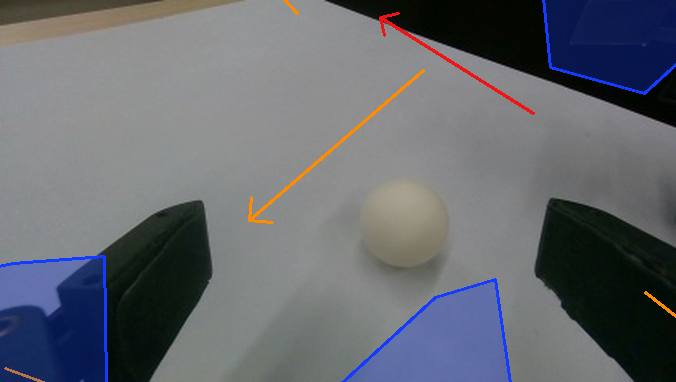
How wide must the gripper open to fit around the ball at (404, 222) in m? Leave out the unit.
0.039
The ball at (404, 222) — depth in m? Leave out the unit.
0.142
